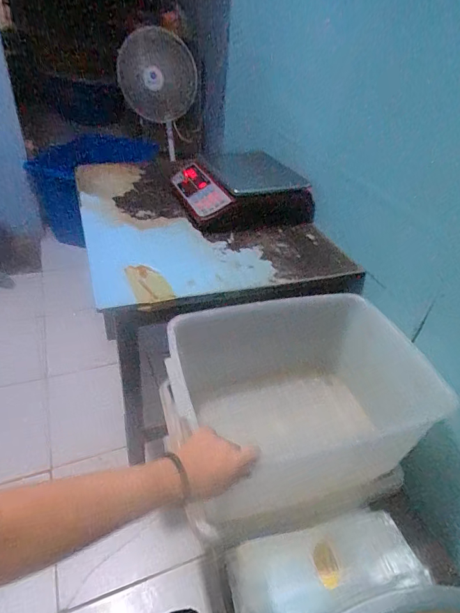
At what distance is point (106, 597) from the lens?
0.96 meters

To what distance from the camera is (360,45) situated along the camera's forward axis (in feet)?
2.39

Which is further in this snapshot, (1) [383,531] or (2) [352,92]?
(2) [352,92]

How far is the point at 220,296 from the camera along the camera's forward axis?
771mm

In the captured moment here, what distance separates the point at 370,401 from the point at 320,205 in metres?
0.52

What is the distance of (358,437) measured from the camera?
2.627ft

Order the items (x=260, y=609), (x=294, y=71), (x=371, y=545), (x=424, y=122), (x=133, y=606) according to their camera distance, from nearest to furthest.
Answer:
(x=260, y=609) → (x=371, y=545) → (x=294, y=71) → (x=424, y=122) → (x=133, y=606)

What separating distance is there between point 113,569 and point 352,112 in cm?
131.6

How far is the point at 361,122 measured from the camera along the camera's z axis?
0.91 meters

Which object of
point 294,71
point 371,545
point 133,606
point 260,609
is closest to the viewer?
point 260,609

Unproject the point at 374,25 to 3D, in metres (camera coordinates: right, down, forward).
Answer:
(0.267, -0.520, 0.694)

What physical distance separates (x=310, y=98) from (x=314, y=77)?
4.8cm

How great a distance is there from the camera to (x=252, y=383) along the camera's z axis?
85.6 centimetres

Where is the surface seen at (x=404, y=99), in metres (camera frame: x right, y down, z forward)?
(0.391, -0.464, 0.841)

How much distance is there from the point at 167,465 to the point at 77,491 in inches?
3.94

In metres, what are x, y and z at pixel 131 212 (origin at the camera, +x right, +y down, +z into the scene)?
(-0.263, -0.251, 0.998)

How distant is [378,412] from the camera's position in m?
0.80

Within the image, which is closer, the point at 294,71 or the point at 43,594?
the point at 294,71

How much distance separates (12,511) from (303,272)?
2.178ft

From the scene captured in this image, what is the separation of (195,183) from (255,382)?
0.57m

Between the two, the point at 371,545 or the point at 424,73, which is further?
the point at 424,73

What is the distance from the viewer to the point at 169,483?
1.438 ft

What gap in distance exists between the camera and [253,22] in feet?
2.08
